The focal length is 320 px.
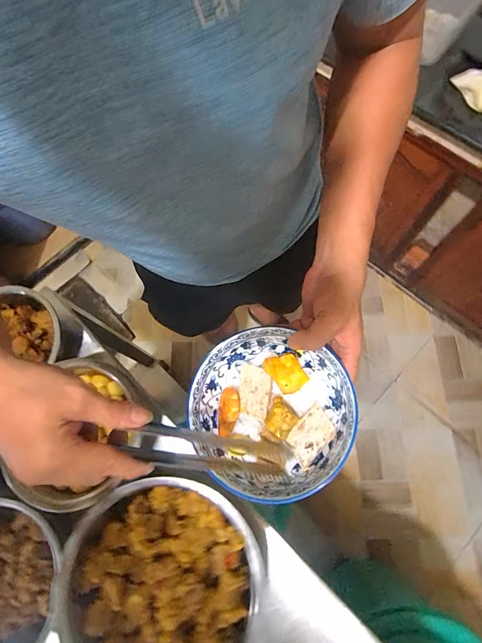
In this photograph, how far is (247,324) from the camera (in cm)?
130.4

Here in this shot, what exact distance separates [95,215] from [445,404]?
1.318m

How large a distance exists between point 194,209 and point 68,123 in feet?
0.370

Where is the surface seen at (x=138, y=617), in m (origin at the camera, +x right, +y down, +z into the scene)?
(-0.128, 0.369, 0.400)

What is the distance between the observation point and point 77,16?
0.141m

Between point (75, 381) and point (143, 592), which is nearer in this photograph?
point (75, 381)

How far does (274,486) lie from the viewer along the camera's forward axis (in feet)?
1.053

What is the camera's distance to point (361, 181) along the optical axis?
32.3cm

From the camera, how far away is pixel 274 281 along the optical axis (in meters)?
1.098

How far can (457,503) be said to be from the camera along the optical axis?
1.078 meters

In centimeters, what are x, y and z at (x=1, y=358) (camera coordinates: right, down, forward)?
(-17.9, 2.8, 24.0)

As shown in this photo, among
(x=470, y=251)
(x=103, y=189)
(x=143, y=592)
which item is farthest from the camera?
(x=470, y=251)

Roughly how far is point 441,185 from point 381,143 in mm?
758

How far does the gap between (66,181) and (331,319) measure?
0.244 meters

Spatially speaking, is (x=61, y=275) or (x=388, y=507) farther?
(x=61, y=275)

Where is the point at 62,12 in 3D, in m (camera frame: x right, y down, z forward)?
(-0.077, -0.133, 0.138)

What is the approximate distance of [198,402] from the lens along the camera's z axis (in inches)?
14.09

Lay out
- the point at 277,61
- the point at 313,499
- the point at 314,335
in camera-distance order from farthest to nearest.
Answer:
1. the point at 313,499
2. the point at 314,335
3. the point at 277,61

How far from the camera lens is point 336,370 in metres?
0.330

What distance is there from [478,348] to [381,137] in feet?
4.053

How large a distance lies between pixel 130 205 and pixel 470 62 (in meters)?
0.996

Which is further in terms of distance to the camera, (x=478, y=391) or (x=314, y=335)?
(x=478, y=391)

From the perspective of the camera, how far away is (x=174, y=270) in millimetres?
371
